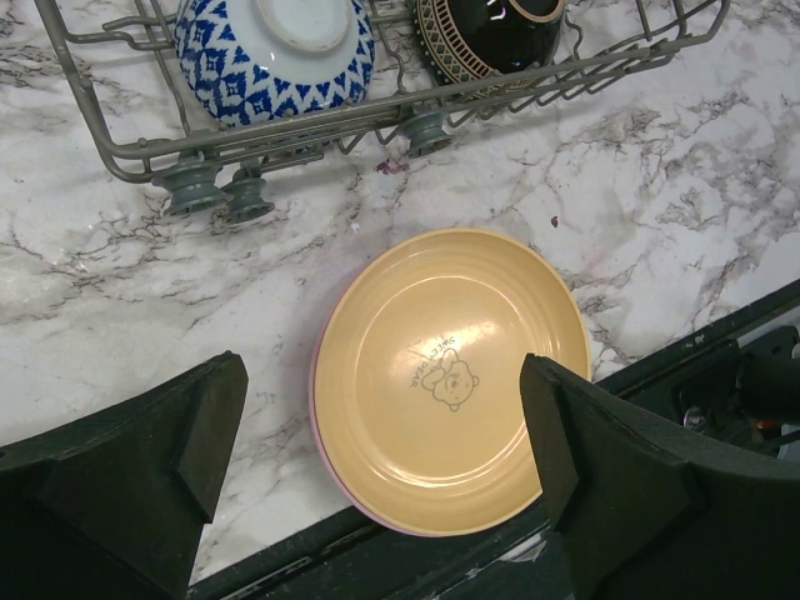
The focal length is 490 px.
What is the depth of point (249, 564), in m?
0.296
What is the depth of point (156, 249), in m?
0.278
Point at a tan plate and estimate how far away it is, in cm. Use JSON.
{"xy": [429, 338], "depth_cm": 33.4}
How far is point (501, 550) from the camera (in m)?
0.368
